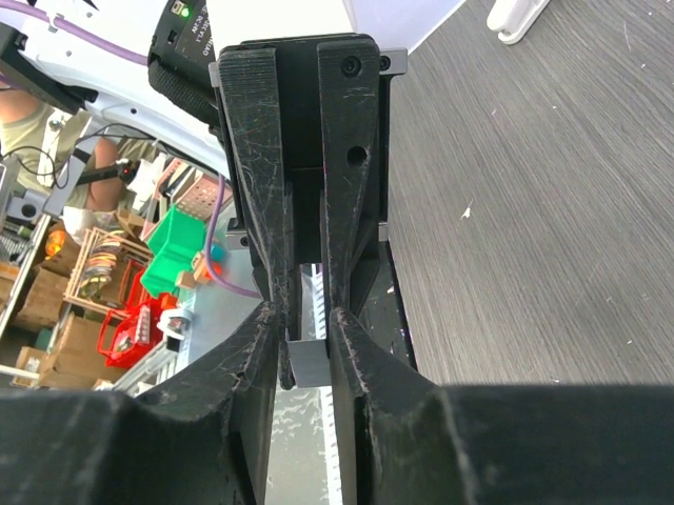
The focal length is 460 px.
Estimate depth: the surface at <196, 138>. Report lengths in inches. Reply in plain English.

I'd estimate 18.2 inches.

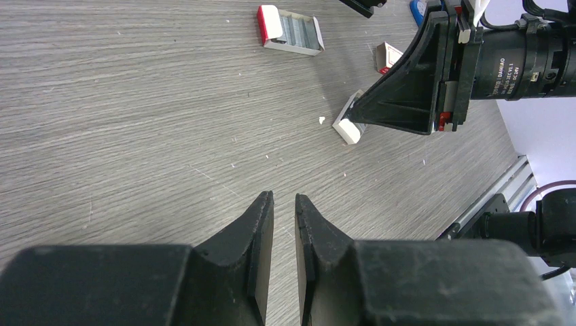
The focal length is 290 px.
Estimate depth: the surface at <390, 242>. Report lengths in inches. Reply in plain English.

I'd estimate 1.4 inches.

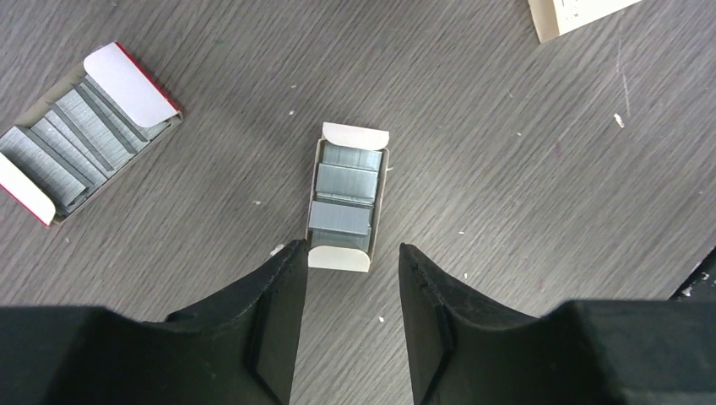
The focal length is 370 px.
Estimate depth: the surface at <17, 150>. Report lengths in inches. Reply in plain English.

I'd estimate 5.7 inches.

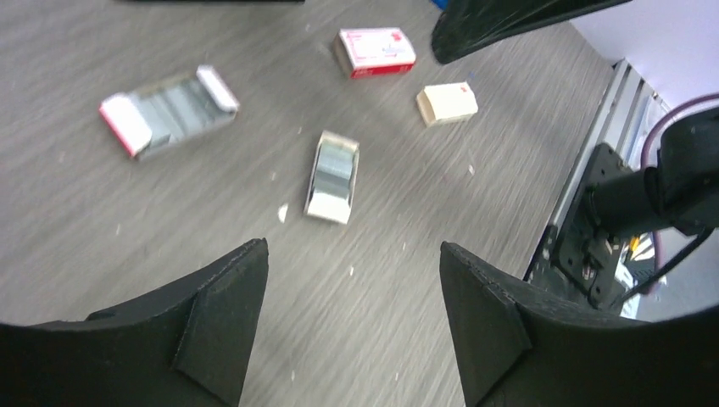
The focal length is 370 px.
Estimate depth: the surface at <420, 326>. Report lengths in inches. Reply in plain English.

I'd estimate 10.5 inches.

